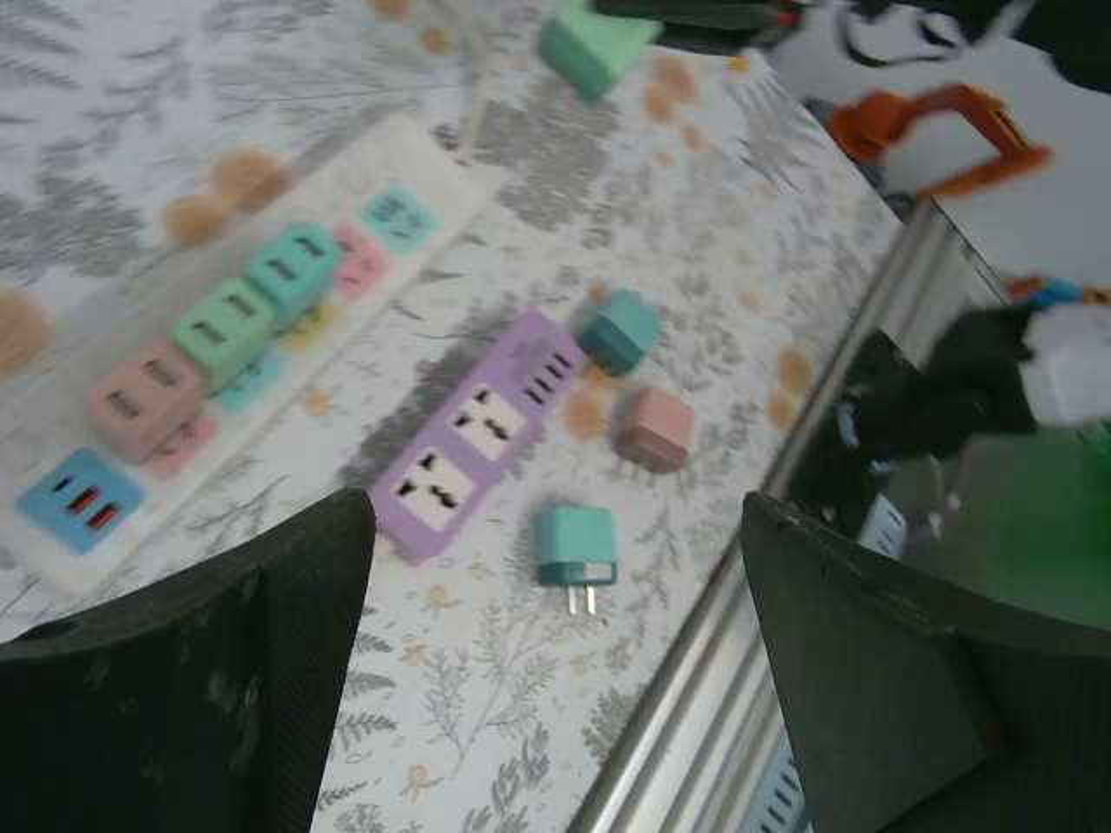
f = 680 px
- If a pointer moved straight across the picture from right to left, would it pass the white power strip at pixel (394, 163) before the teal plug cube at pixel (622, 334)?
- No.
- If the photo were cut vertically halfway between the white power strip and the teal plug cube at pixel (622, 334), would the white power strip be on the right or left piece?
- Left.
